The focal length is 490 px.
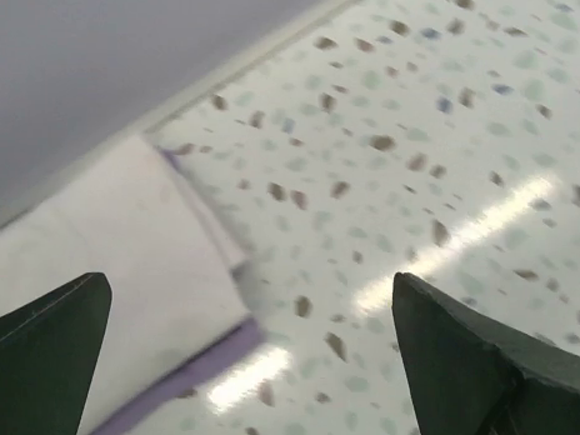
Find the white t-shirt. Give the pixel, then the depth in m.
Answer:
(99, 260), 0.426 m

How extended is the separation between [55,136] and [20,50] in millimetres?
124

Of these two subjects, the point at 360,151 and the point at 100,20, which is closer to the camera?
the point at 100,20

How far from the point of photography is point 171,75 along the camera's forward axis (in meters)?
0.503

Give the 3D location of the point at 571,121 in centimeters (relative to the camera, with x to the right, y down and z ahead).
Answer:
(26.2, -8.9, 45.4)

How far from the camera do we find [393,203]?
0.458m

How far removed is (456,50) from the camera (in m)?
0.487

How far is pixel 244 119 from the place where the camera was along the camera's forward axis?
0.500 metres

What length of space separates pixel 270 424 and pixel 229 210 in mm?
197

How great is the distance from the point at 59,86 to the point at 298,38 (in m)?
0.245

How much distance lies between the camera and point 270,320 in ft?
1.465

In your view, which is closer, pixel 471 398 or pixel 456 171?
pixel 471 398

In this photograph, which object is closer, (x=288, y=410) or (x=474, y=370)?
(x=474, y=370)

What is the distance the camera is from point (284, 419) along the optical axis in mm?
424

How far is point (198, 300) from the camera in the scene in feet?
1.314

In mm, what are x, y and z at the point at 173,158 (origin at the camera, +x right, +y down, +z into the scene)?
(-121, -62, 501)

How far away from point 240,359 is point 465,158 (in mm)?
279

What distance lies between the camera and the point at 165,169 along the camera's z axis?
0.438 metres
